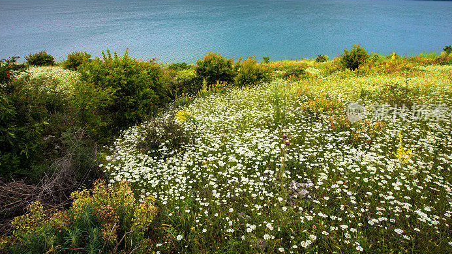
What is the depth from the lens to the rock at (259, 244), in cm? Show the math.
Edges: (251, 239), (266, 248)
Real size across the line of sight ~ 26.7 cm
Apparent size = sqrt((266 - 251)**2 + (248 - 239)**2) = 17 px
Focal length ~ 220 px
Depth = focal length * real size / apparent size = 220 * 26.7 / 17 = 345.5 cm
